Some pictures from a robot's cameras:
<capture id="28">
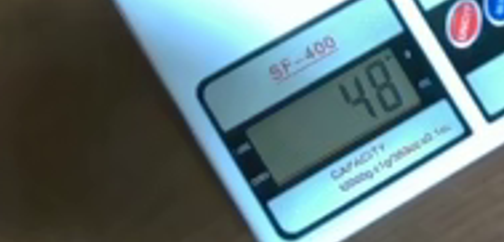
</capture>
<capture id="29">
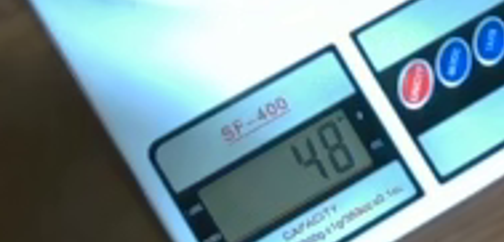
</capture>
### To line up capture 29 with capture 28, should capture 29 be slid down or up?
Up.

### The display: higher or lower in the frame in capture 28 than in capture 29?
Higher.

